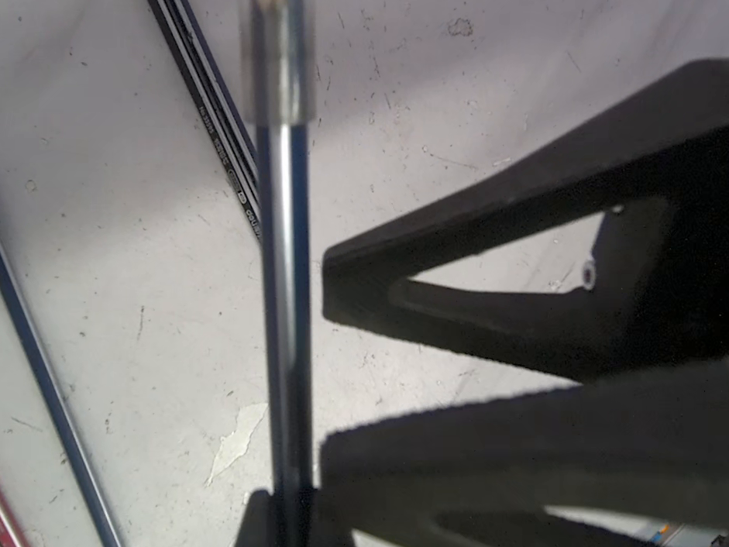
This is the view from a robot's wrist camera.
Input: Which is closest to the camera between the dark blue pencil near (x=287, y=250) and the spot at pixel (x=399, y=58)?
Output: the dark blue pencil near (x=287, y=250)
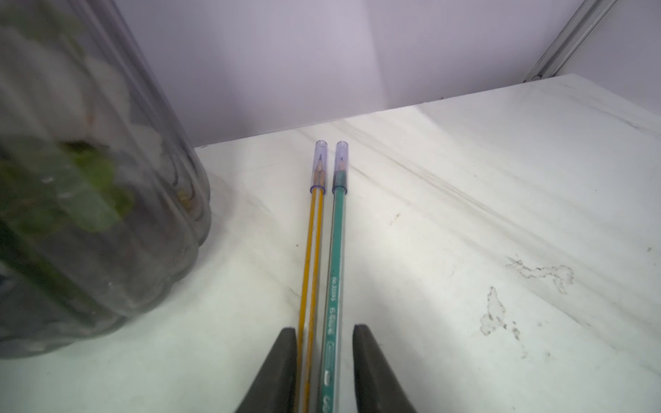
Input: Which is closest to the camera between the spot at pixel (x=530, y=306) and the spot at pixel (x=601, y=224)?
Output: the spot at pixel (x=530, y=306)
